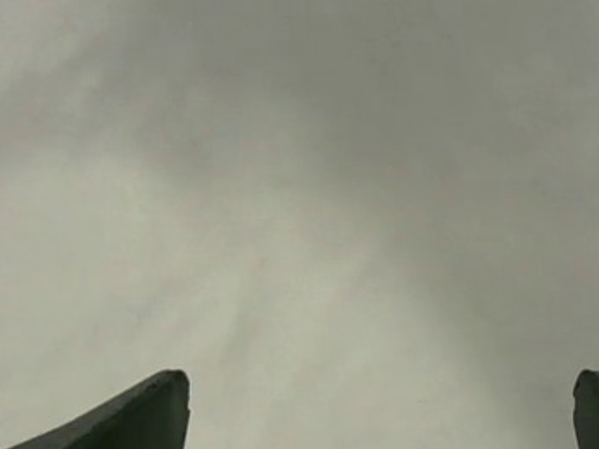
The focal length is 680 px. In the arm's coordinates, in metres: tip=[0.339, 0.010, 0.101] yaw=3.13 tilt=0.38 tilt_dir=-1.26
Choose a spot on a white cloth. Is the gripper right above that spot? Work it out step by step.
White cloth: pixel (389, 152)
Spot straight below the gripper: (415, 224)
Error right in the image ≈ -0.009 m
Error up in the image ≈ 0.025 m
Image right, in the arm's axes = (cos(yaw), sin(yaw)) = (cos(3.13), sin(3.13)) = (-1.000, 0.012)
Image up, in the arm's axes = (-sin(yaw), cos(yaw)) = (-0.012, -1.000)
Move = error right × image right + error up × image up = -0.009 × (-1.000, 0.012) + 0.025 × (-0.012, -1.000) = (0.009, -0.025) m
New position = tip + move = (0.339, 0.010) + (0.009, -0.025) = (0.348, -0.015) m
Length of the move = √(0.009² + (-0.025)²) = 0.027 m
Lined up (within 0.02 m)? 0.027 ≥ 0.02, so no
